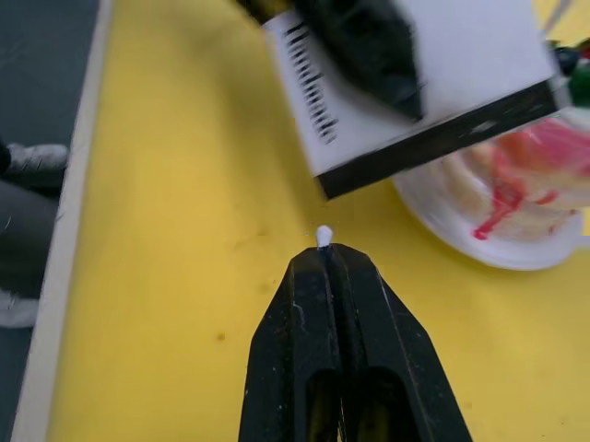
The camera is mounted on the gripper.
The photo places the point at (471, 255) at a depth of 18.3 cm.
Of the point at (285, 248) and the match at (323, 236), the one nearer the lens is the match at (323, 236).
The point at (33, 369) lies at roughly 13.9 cm from the camera.
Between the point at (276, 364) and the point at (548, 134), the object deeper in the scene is the point at (548, 134).
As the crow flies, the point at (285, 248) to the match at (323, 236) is 6.7 cm.
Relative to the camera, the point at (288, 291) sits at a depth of 7.6 cm.
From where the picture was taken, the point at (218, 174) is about 18.7 cm away.
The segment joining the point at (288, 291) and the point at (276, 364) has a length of 1.8 cm.
